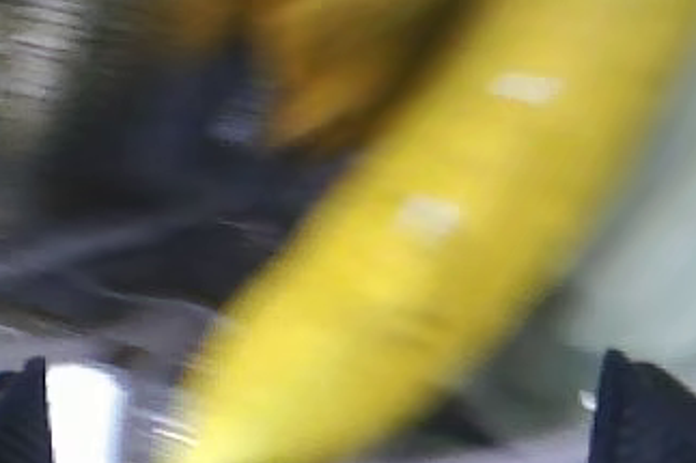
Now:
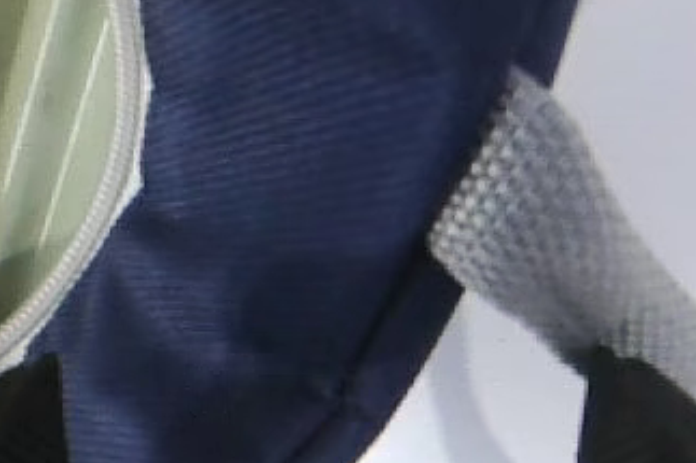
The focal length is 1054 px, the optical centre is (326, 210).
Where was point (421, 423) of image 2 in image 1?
out of view
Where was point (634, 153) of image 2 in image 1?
out of view
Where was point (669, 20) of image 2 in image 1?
out of view
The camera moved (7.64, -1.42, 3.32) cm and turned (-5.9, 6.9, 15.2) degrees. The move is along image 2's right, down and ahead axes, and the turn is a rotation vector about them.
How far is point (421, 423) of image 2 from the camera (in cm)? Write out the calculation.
In image 1: out of view, so can't triangulate
Depth ≈ 22.7 cm
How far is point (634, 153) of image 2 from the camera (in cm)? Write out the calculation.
In image 1: out of view, so can't triangulate
Depth ≈ 19.7 cm
